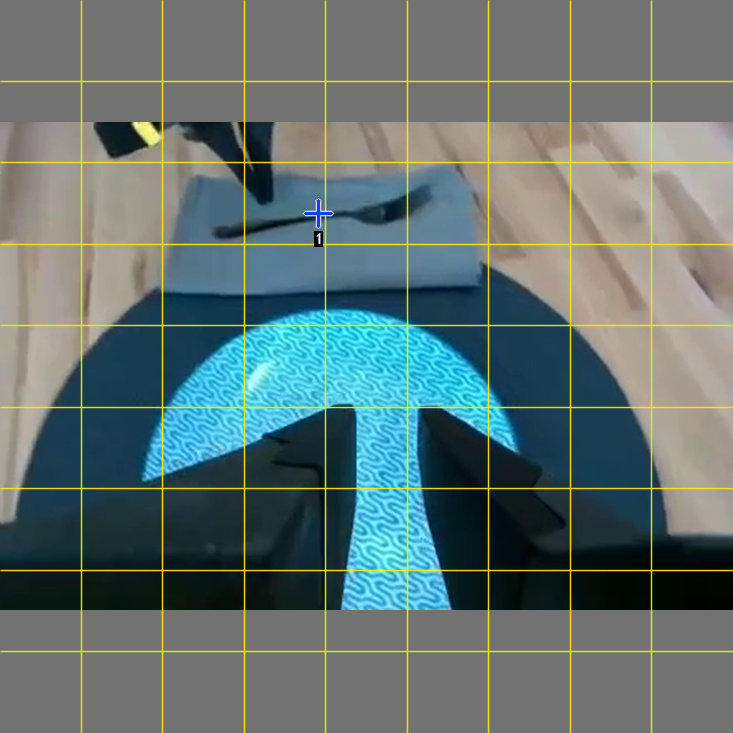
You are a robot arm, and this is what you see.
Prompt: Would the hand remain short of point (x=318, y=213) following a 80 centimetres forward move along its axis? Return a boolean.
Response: false

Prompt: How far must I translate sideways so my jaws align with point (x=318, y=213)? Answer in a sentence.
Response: The horizontal offset in the image from the tool tip to point (x=318, y=213) is 2.9 centimetres to the left.

